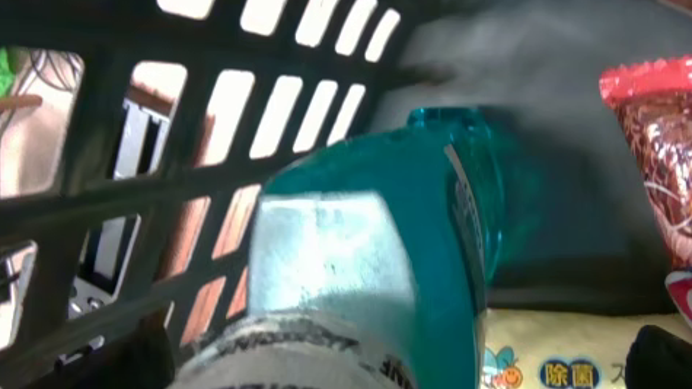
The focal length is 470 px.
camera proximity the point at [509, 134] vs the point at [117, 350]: point at [117, 350]
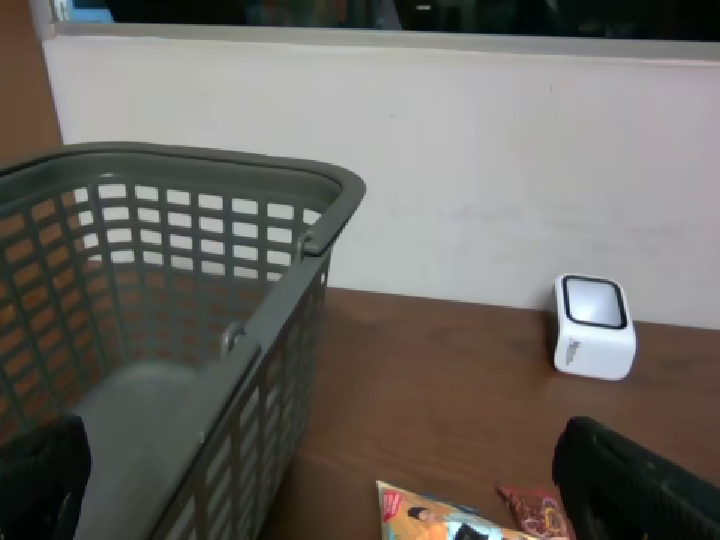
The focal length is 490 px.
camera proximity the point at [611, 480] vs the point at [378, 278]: point at [611, 480]
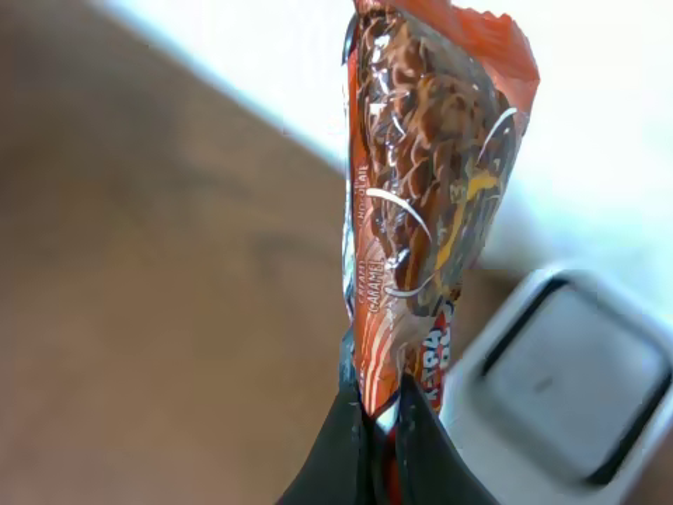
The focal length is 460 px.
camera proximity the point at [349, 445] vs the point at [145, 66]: point at [349, 445]
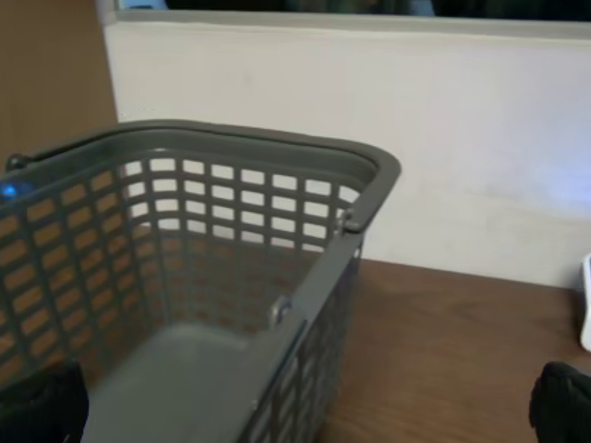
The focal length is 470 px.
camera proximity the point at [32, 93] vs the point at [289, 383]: point at [289, 383]
